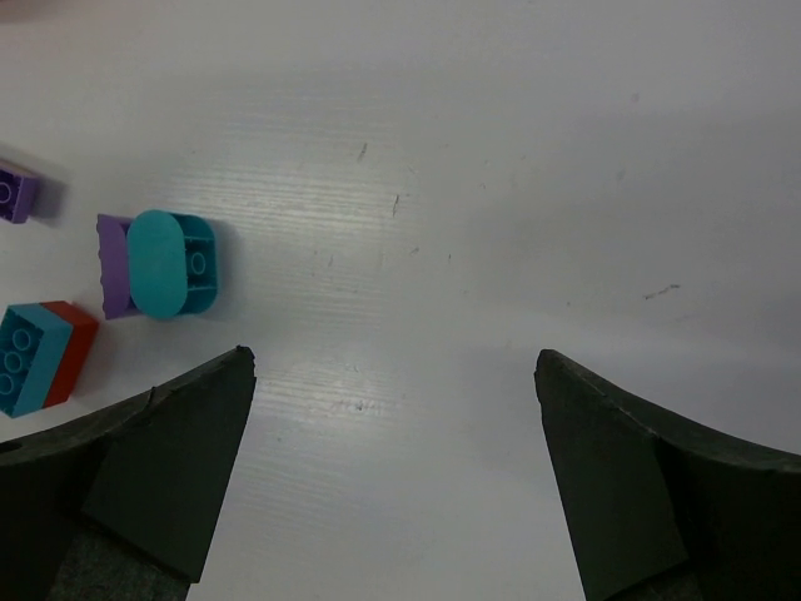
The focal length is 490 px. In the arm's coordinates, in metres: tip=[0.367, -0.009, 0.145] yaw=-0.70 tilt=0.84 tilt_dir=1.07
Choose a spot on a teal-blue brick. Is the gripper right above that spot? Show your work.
Teal-blue brick: at (34, 337)
Where the gripper would land: (455, 318)
Gap right in the picture ≈ -0.250 m
Gap up in the picture ≈ -0.015 m
Picture right, in the arm's axes = (cos(yaw), sin(yaw)) = (cos(-0.70), sin(-0.70)) = (0.765, -0.644)
Picture up, in the arm's axes = (-sin(yaw), cos(yaw)) = (0.644, 0.765)
Move = gap right × picture right + gap up × picture up = -0.250 × (0.765, -0.644) + (-0.015) × (0.644, 0.765) = (-0.201, 0.150) m
Goal = tip + move = (0.367, -0.009) + (-0.201, 0.150) = (0.166, 0.141) m
Length of the move = √((-0.201)² + 0.150²) = 0.251 m
Lined up (within 0.02 m)? 0.251 ≥ 0.02, so no
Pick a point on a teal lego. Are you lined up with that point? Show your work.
Teal lego: at (170, 244)
Where the gripper would land: (455, 318)
Gap right in the picture ≈ -0.158 m
Gap up in the picture ≈ 0.041 m
Picture right, in the arm's axes = (cos(yaw), sin(yaw)) = (cos(-0.70), sin(-0.70)) = (0.765, -0.644)
Picture up, in the arm's axes = (-sin(yaw), cos(yaw)) = (0.644, 0.765)
Move = gap right × picture right + gap up × picture up = -0.158 × (0.765, -0.644) + 0.041 × (0.644, 0.765) = (-0.094, 0.133) m
Goal = tip + move = (0.367, -0.009) + (-0.094, 0.133) = (0.273, 0.124) m
Length of the move = √((-0.094)² + 0.133²) = 0.163 m
Lined up (within 0.02 m)? 0.163 ≥ 0.02, so no
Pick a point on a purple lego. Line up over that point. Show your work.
Purple lego: at (18, 182)
Where the gripper would land: (455, 318)
Gap right in the picture ≈ -0.283 m
Gap up in the picture ≈ 0.083 m
Picture right, in the arm's axes = (cos(yaw), sin(yaw)) = (cos(-0.70), sin(-0.70)) = (0.765, -0.644)
Picture up, in the arm's axes = (-sin(yaw), cos(yaw)) = (0.644, 0.765)
Move = gap right × picture right + gap up × picture up = -0.283 × (0.765, -0.644) + 0.083 × (0.644, 0.765) = (-0.163, 0.246) m
Goal = tip + move = (0.367, -0.009) + (-0.163, 0.246) = (0.204, 0.237) m
Length of the move = √((-0.163)² + 0.246²) = 0.295 m
Lined up before the move (within 0.02 m)? 0.295 ≥ 0.02, so no
